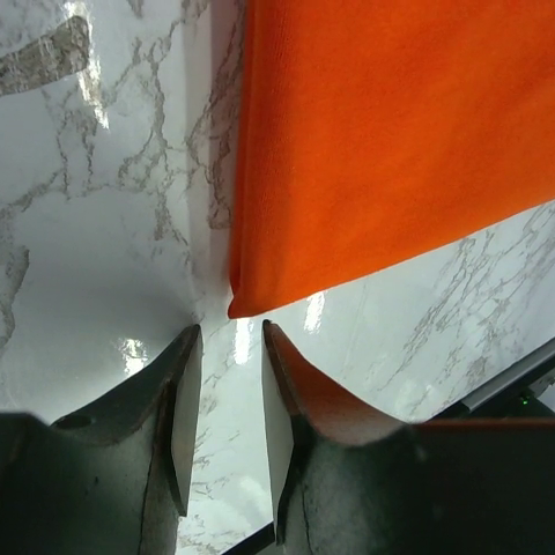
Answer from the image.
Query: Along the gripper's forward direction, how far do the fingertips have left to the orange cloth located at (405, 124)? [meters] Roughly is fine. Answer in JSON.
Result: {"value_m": 0.03}
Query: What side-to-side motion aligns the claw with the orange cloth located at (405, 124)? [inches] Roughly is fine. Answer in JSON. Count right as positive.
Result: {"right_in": 2}
